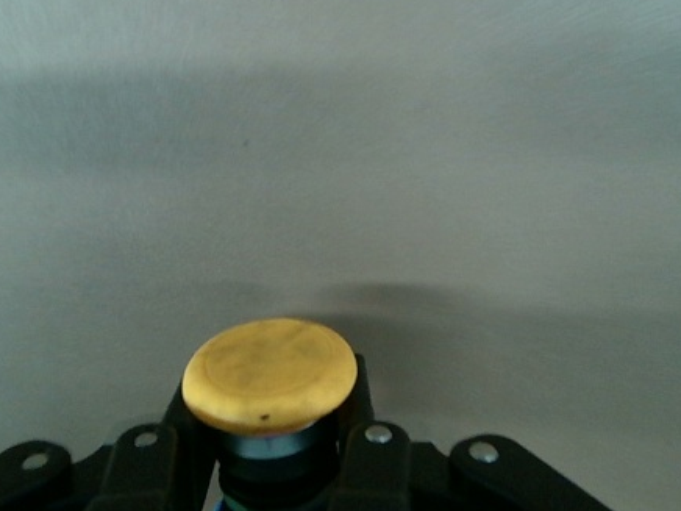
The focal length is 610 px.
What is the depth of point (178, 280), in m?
0.188
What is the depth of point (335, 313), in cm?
18.2
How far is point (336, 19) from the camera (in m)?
0.166
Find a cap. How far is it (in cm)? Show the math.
Pixel: (270, 375)
Edge pixels: (182, 385), (356, 369)
Size in the image = √((356 − 182)² + (385 − 369)²) = 175 px
Actual size ≈ 3.9 cm
Depth = focal length × actual size ÷ size in the image = 610 × 3.9 ÷ 175 = 13.6 cm
